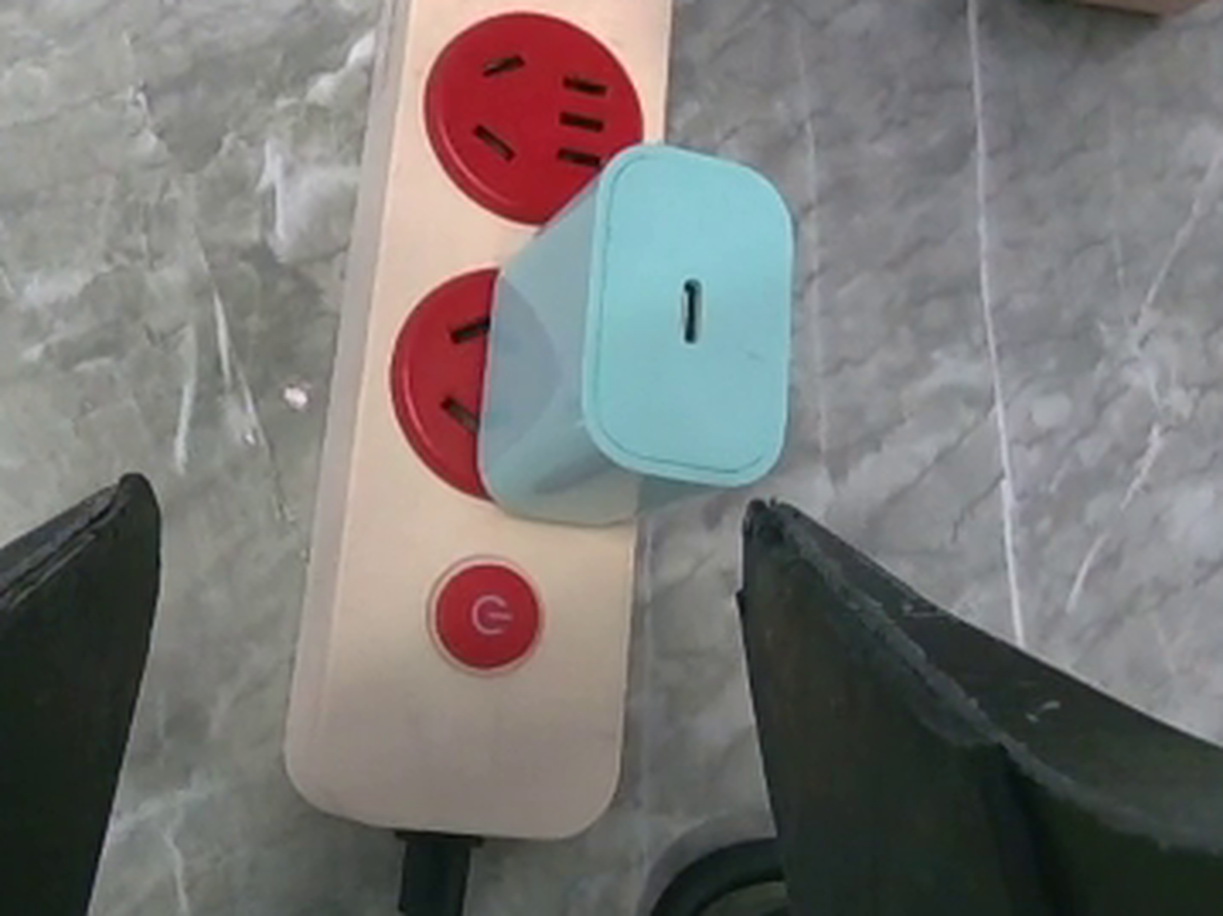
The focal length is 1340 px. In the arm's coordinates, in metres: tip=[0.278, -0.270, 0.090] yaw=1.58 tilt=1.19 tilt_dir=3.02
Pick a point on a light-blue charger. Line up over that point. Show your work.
Light-blue charger: at (648, 328)
Spot straight below the gripper: (354, 579)
Gap right in the picture: about 0.025 m
Gap up in the picture: about 0.027 m
Picture right, in the arm's axes = (cos(yaw), sin(yaw)) = (cos(1.58), sin(1.58)) = (-0.009, 1.000)
Picture up, in the arm's axes = (-sin(yaw), cos(yaw)) = (-1.000, -0.009)
Move = gap right * picture right + gap up * picture up = 0.025 * (-0.009, 1.000) + 0.027 * (-1.000, -0.009) = (-0.027, 0.025) m
New position = tip + move = (0.278, -0.270) + (-0.027, 0.025) = (0.251, -0.245) m
Length of the move = sqrt((-0.027)^2 + 0.025^2) = 0.037 m
Lined up to begin with (within 0.02 m)? 0.037 >= 0.02, so no
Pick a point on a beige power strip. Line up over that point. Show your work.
Beige power strip: at (373, 730)
Spot straight below the gripper: (354, 579)
Gap right in the picture: about 0.004 m
Gap up in the picture: about -0.021 m
Picture right, in the arm's axes = (cos(yaw), sin(yaw)) = (cos(1.58), sin(1.58)) = (-0.009, 1.000)
Picture up, in the arm's axes = (-sin(yaw), cos(yaw)) = (-1.000, -0.009)
Move = gap right * picture right + gap up * picture up = 0.004 * (-0.009, 1.000) + (-0.021) * (-1.000, -0.009) = (0.021, 0.004) m
New position = tip + move = (0.278, -0.270) + (0.021, 0.004) = (0.299, -0.266) m
Length of the move = sqrt(0.021^2 + 0.004^2) = 0.021 m
Lined up to begin with (within 0.02 m)? 0.021 >= 0.02, so no
